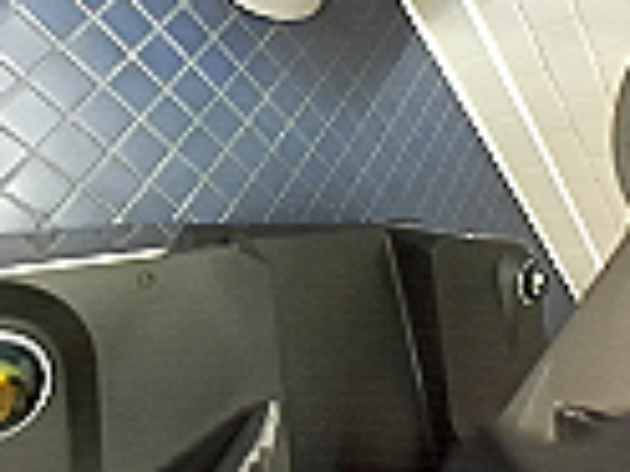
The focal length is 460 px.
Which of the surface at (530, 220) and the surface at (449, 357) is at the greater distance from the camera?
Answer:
surface at (530, 220)
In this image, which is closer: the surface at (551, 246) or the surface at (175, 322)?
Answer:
surface at (175, 322)
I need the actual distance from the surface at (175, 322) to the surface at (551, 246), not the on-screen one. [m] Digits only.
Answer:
1.264
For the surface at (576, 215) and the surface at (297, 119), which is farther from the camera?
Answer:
surface at (576, 215)
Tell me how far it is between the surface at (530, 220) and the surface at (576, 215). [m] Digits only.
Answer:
0.112
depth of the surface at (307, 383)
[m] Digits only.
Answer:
0.404
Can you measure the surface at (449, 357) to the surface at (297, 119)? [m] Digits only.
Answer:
0.441
